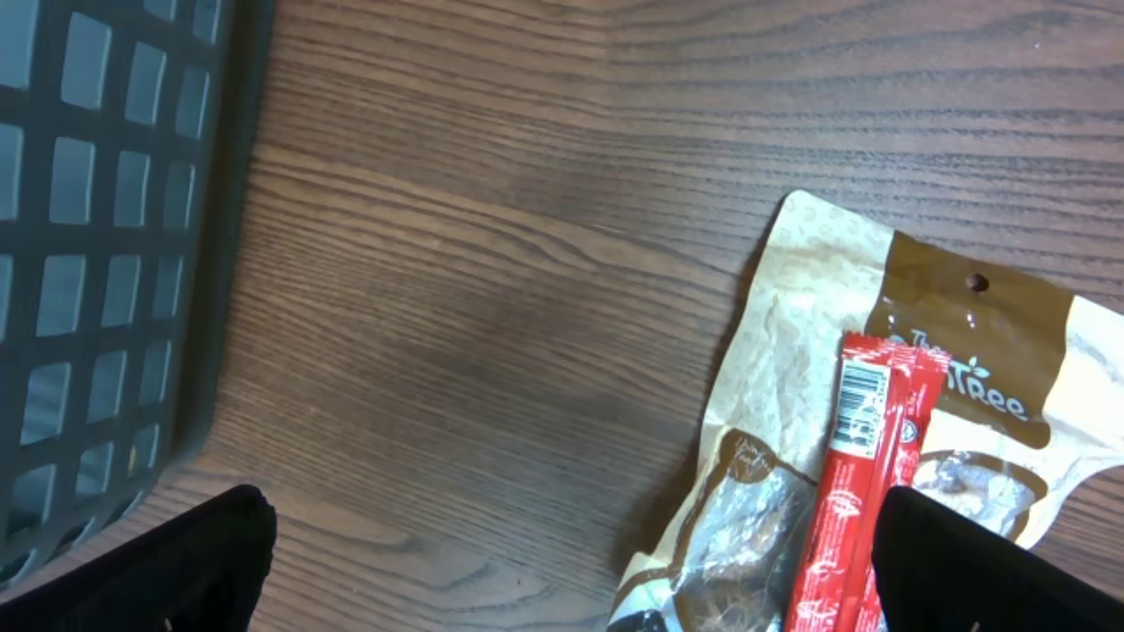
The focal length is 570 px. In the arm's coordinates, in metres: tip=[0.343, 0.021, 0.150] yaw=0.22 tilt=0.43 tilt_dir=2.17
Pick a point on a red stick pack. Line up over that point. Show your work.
Red stick pack: at (891, 374)
Where the gripper would land: (621, 375)
Gap right in the image ≈ 0.097 m
Gap up in the image ≈ 0.009 m
Image right, in the arm's axes = (cos(yaw), sin(yaw)) = (cos(0.22), sin(0.22)) = (0.976, 0.218)
Image up, in the arm's axes = (-sin(yaw), cos(yaw)) = (-0.218, 0.976)
Move = gap right × image right + gap up × image up = 0.097 × (0.976, 0.218) + 0.009 × (-0.218, 0.976) = (0.093, 0.030) m
Goal = tip + move = (0.343, 0.021) + (0.093, 0.030) = (0.436, 0.051) m
Length of the move = √(0.093² + 0.030²) = 0.098 m
Lined up before moving (within 0.02 m)? 0.098 ≥ 0.02, so no
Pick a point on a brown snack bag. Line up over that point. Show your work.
Brown snack bag: at (1024, 436)
Where the gripper would land: (621, 375)
Gap right in the image ≈ 0.149 m
Gap up in the image ≈ -0.013 m
Image right, in the arm's axes = (cos(yaw), sin(yaw)) = (cos(0.22), sin(0.22)) = (0.976, 0.218)
Image up, in the arm's axes = (-sin(yaw), cos(yaw)) = (-0.218, 0.976)
Move = gap right × image right + gap up × image up = 0.149 × (0.976, 0.218) + (-0.013) × (-0.218, 0.976) = (0.148, 0.020) m
Goal = tip + move = (0.343, 0.021) + (0.148, 0.020) = (0.491, 0.041) m
Length of the move = √(0.148² + 0.020²) = 0.149 m
Lined up before moving (within 0.02 m)? 0.149 ≥ 0.02, so no
